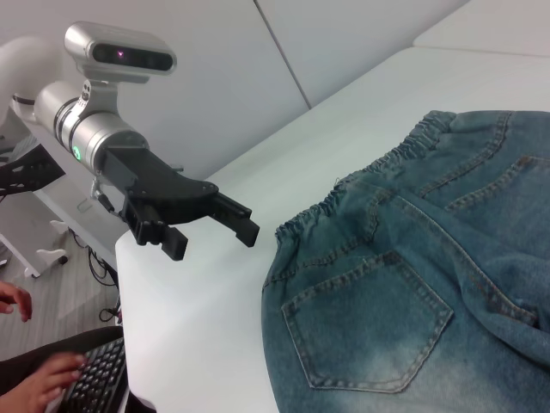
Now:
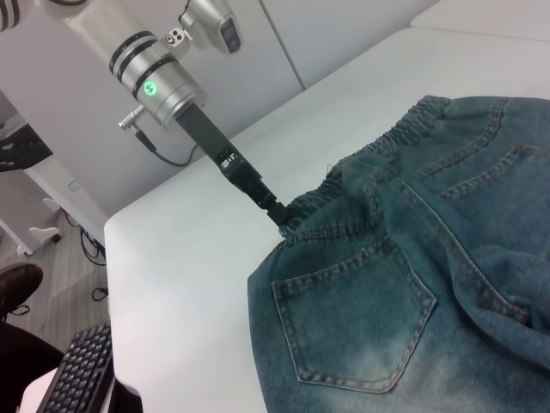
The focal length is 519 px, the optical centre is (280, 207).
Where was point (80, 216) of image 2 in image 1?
[88, 237]
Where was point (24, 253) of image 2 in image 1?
[31, 275]
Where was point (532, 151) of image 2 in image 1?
[536, 162]
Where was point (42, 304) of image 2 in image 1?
[49, 326]
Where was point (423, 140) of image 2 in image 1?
[429, 154]
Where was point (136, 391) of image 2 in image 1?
[151, 404]
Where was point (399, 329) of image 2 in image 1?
[409, 335]
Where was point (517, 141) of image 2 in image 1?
[521, 153]
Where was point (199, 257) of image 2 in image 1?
[210, 270]
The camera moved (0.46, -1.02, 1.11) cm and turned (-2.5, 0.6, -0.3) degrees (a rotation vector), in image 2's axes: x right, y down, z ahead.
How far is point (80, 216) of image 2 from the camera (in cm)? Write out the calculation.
Match in image 1: (88, 237)
Lens distortion: small
Corrected for the turn = (88, 237) rotated by (2.5, -0.6, 0.3) degrees = (82, 213)
Disparity in y = 213 - 216 = -3 px, too small to triangulate
Estimated depth ≈ 164.6 cm
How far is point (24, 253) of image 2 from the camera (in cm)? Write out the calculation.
Match in image 1: (31, 275)
Lens distortion: small
Corrected for the turn = (31, 275) rotated by (2.5, -0.6, 0.3) degrees = (25, 251)
Disparity in y = 251 - 253 = -2 px, too small to triangulate
Estimated depth ≈ 310.6 cm
